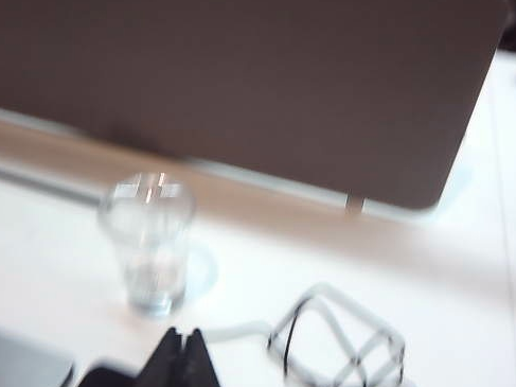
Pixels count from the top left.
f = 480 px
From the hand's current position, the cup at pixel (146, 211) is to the left.
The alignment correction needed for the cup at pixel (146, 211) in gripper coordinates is 80 millimetres to the left and 203 millimetres down.
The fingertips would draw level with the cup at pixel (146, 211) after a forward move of 308 millimetres.
